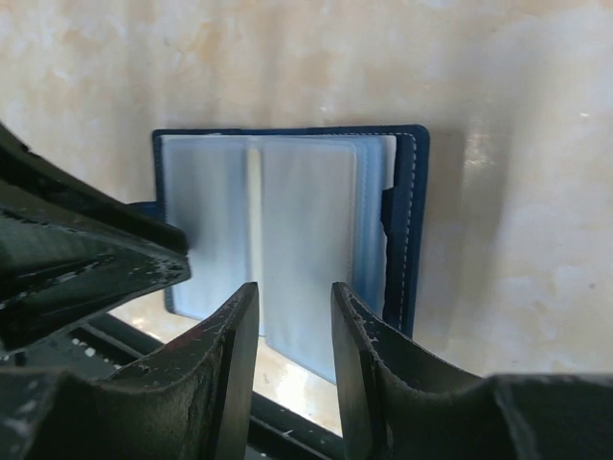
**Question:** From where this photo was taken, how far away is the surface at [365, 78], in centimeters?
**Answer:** 16.5 centimeters.

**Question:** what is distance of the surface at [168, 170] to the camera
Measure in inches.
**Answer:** 8.7 inches.

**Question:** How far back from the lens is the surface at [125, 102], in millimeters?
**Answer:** 240 millimeters.

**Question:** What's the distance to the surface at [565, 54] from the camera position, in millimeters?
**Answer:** 130 millimeters.

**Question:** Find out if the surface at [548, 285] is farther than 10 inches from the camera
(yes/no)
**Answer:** No.

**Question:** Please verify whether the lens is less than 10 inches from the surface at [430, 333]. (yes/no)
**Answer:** Yes.

